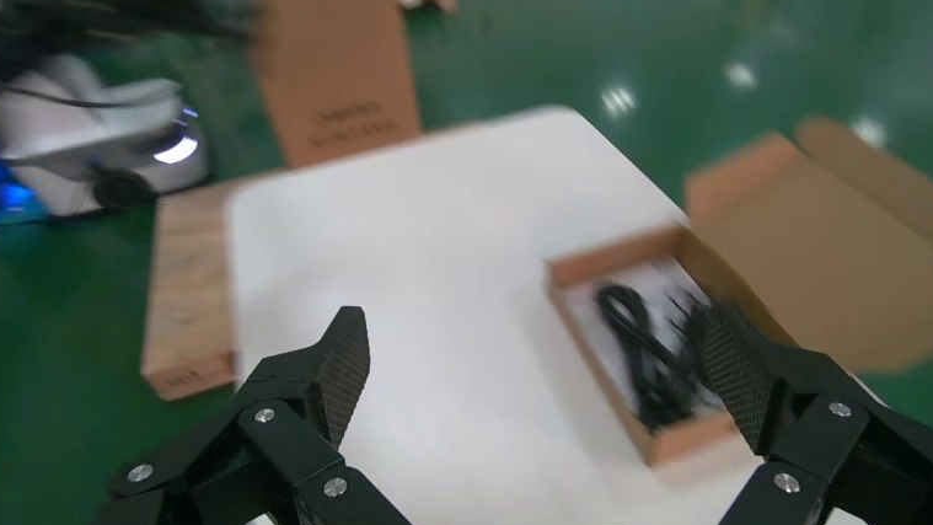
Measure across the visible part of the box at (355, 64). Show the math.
True span ≈ 39.8 cm
Edge pixels: (259, 84), (409, 54)
Apparent span = √((409 - 259)² + (84 - 54)²) = 153 px
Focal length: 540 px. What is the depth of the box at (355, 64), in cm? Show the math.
Distance from the camera = focal length × true span / apparent span = 540 × 39.8 / 153 = 140.5 cm
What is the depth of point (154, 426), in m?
1.434
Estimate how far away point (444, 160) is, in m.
0.842
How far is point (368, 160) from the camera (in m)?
0.861
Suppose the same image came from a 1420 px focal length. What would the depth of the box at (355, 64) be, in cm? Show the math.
Distance from the camera = focal length × true span / apparent span = 1420 × 39.8 / 153 = 369.4 cm
